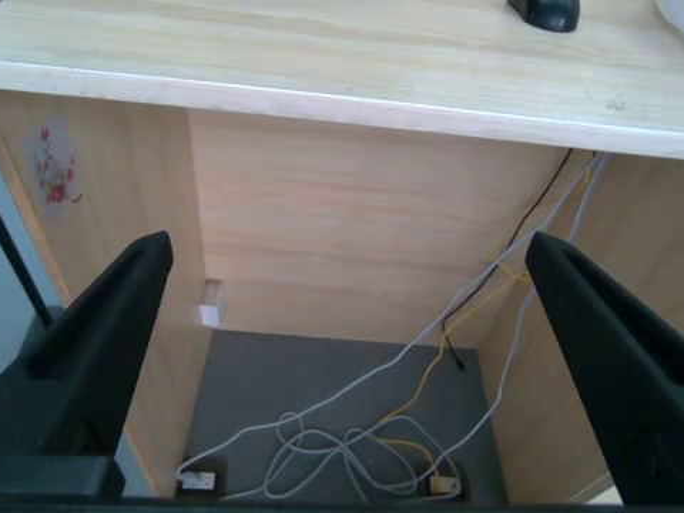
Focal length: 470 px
Looking at the spot at 365,337 and the spot at 20,431, the one further back is the spot at 365,337.
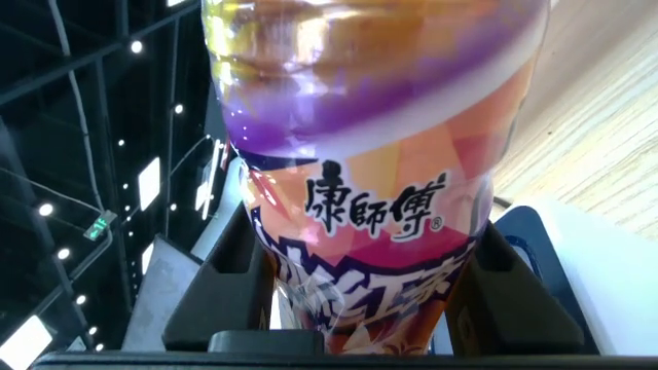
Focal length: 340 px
Looking at the spot at 585,164 and the spot at 647,333, the one further back is the spot at 585,164.
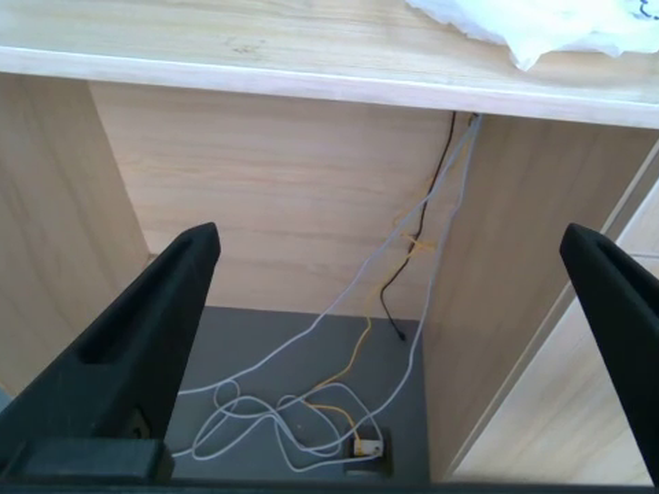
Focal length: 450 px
Looking at the spot at 514,45 and the spot at 309,162, the one further back is the spot at 309,162.
